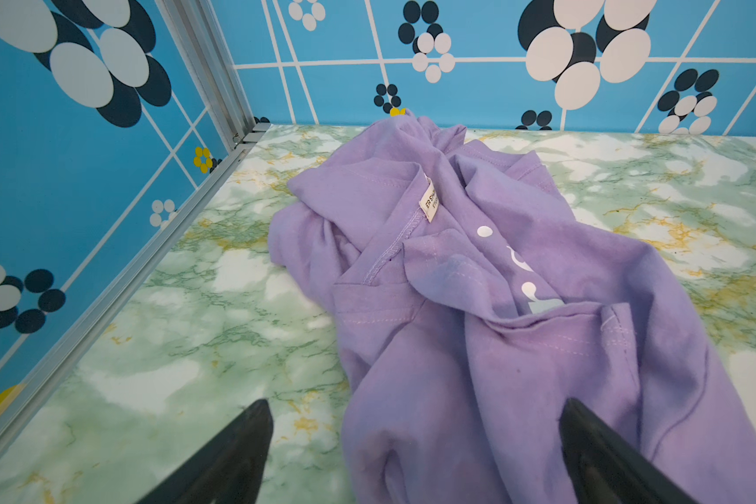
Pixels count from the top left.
The image puts the lavender cloth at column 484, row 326 at a depth of 148 millimetres.
The lateral offset of the lavender cloth from the gripper fingertips is 38 millimetres right.
